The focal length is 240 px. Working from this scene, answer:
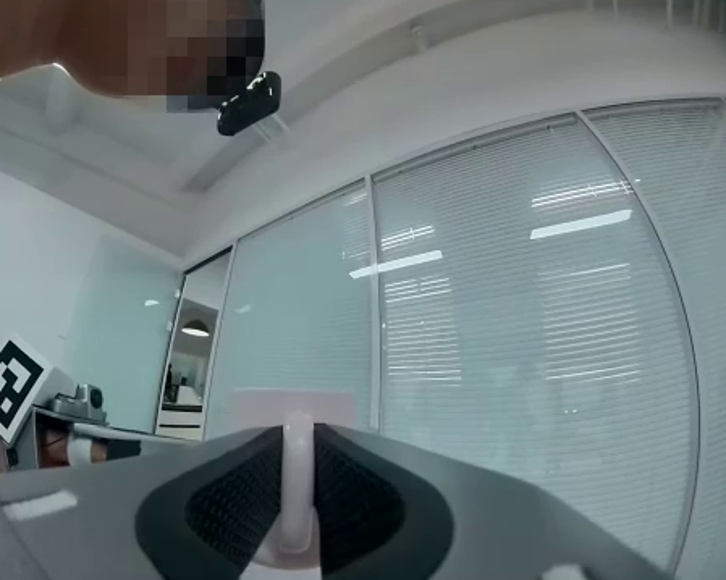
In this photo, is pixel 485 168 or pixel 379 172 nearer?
pixel 485 168

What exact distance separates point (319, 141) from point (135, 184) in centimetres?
231.8

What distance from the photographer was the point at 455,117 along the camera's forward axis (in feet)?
4.17

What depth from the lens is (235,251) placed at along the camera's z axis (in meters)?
1.85

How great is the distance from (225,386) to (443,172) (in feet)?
5.86

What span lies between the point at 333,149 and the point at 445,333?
149.7 centimetres

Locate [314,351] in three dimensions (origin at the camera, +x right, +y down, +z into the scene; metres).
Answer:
(-0.227, 0.295, 1.128)

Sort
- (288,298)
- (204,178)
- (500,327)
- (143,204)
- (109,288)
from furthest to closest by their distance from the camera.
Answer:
(204,178) > (143,204) > (109,288) > (288,298) > (500,327)

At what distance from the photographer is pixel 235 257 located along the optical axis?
1.81 metres

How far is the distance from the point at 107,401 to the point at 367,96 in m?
3.59

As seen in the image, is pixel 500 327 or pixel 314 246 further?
pixel 314 246

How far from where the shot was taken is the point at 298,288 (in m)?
1.33

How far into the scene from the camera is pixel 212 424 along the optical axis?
4.164ft

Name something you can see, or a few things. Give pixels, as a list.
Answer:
- thin cup handle (296, 493)

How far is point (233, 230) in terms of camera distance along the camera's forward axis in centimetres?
196.9

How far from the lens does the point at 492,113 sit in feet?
3.83

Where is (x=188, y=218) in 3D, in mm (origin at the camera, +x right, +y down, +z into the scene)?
(-2191, -980, 2587)

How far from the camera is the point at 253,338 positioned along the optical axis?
4.495 feet
